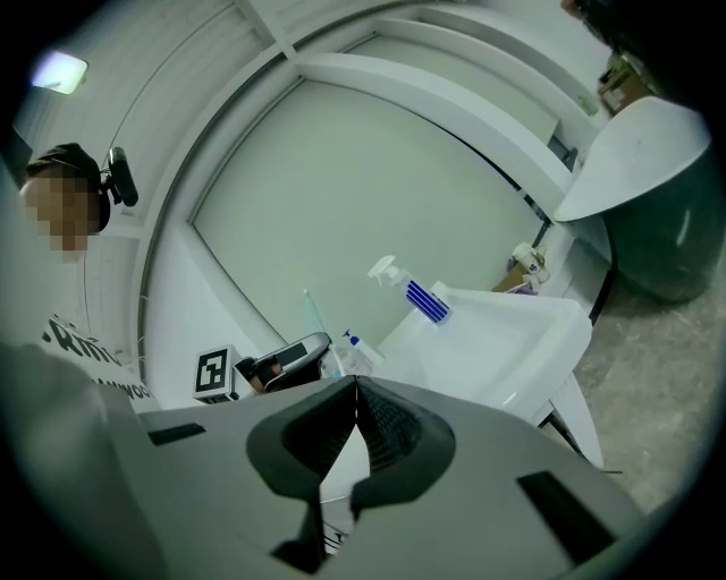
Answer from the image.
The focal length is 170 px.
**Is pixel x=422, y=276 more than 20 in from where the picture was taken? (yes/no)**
Yes.

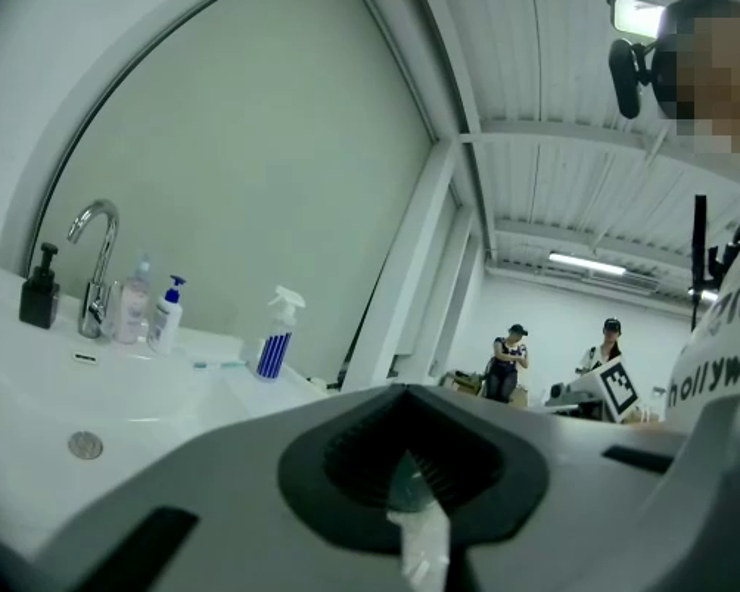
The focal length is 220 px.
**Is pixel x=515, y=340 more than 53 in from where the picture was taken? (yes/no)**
Yes.

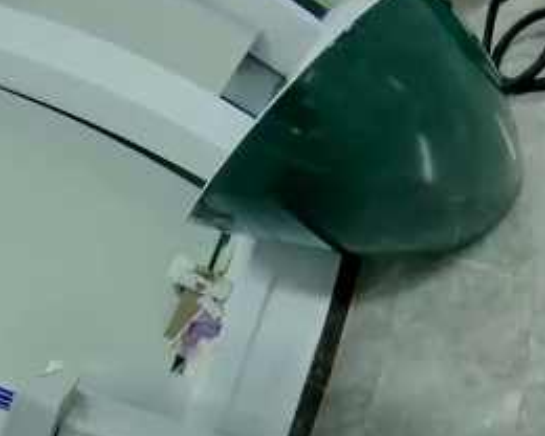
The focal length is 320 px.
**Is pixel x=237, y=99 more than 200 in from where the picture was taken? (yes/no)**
No.

